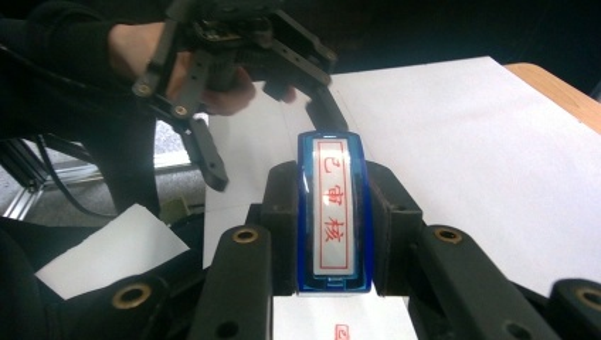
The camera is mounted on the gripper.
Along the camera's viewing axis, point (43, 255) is 0.289 m out.
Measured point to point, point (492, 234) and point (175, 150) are 1.352 m apart.
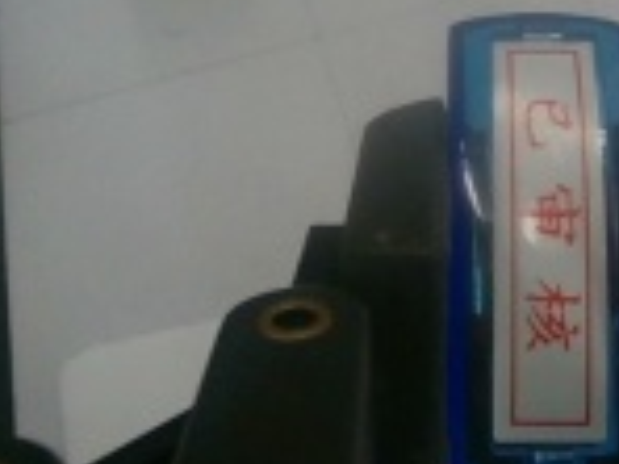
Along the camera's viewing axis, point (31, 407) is 0.262 m out.
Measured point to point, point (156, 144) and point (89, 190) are 0.024 m apart.
